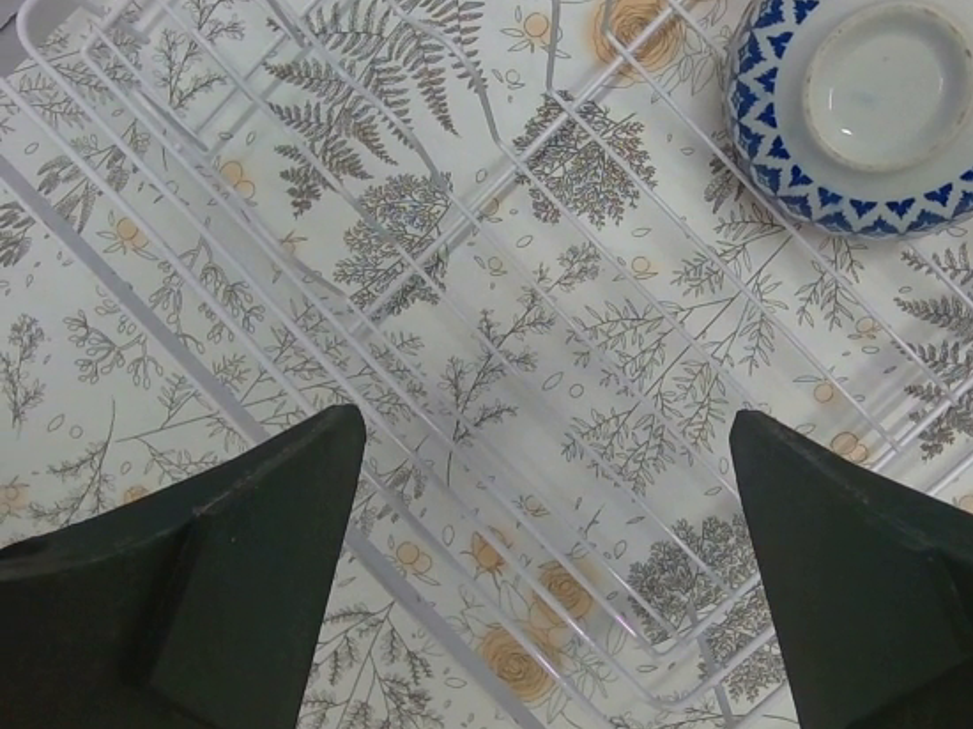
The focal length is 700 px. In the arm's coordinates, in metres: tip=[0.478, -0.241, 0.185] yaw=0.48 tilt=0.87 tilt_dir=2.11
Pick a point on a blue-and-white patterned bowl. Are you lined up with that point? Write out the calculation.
Blue-and-white patterned bowl: pixel (906, 53)
Spot straight below the gripper: (577, 374)
Gap right in the image ≈ 0.102 m
Gap up in the image ≈ 0.103 m
Image right, in the arm's axes = (cos(yaw), sin(yaw)) = (cos(0.48), sin(0.48)) = (0.887, 0.462)
Image up, in the arm's axes = (-sin(yaw), cos(yaw)) = (-0.462, 0.887)
Move = gap right × image right + gap up × image up = 0.102 × (0.887, 0.462) + 0.103 × (-0.462, 0.887) = (0.043, 0.138) m
New position = tip + move = (0.478, -0.241) + (0.043, 0.138) = (0.521, -0.103) m
Distance to move = √(0.043² + 0.138²) = 0.145 m
Lined up (within 0.02 m)? 0.145 ≥ 0.02, so no
